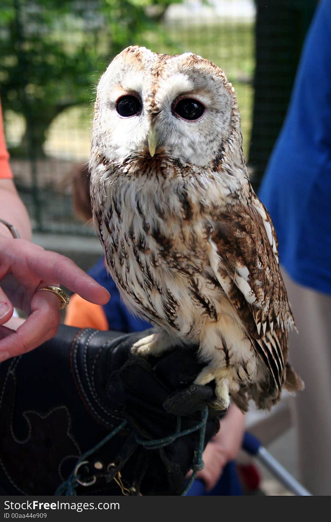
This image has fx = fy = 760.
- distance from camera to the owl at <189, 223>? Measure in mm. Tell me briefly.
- Measured from the camera, the owl at <189, 223> is 718 millimeters away.
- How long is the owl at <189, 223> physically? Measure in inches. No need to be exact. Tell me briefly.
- Physically, the owl at <189, 223> is about 14 inches in length.
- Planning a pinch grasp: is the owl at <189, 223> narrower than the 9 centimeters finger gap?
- Nope
